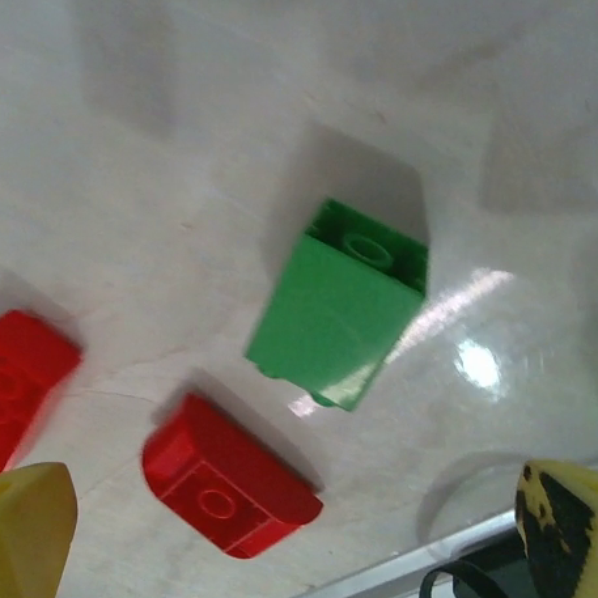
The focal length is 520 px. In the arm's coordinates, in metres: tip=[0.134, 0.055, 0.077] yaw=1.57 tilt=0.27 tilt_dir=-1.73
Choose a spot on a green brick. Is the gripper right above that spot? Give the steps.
Green brick: pixel (338, 306)
Spot straight below the gripper: (335, 373)
Error right in the picture ~ 0.000 m
Error up in the picture ~ 0.019 m
Picture right, in the arm's axes = (cos(yaw), sin(yaw)) = (cos(1.57), sin(1.57)) = (0.001, 1.000)
Picture up, in the arm's axes = (-sin(yaw), cos(yaw)) = (-1.000, 0.001)
Move = error right * picture right + error up * picture up = 0.000 * (0.001, 1.000) + 0.019 * (-1.000, 0.001) = (-0.019, 0.000) m
New position = tip + move = (0.134, 0.055) + (-0.019, 0.000) = (0.115, 0.055) m
Length of the move = sqrt((-0.019)**2 + 0.000**2) = 0.019 m
Lined up (within 0.02 m)? 0.019 < 0.02, so yes
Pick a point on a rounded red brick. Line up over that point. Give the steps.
Rounded red brick: pixel (227, 483)
Spot straight below the gripper: (335, 373)
Error right in the picture ~ -0.038 m
Error up in the picture ~ -0.058 m
Picture right, in the arm's axes = (cos(yaw), sin(yaw)) = (cos(1.57), sin(1.57)) = (0.001, 1.000)
Picture up, in the arm's axes = (-sin(yaw), cos(yaw)) = (-1.000, 0.001)
Move = error right * picture right + error up * picture up = -0.038 * (0.001, 1.000) + (-0.058) * (-1.000, 0.001) = (0.058, -0.038) m
New position = tip + move = (0.134, 0.055) + (0.058, -0.038) = (0.192, 0.017) m
Length of the move = sqrt(0.058**2 + (-0.038)**2) = 0.069 m
Already lined up (within 0.02 m)? 0.069 >= 0.02, so no
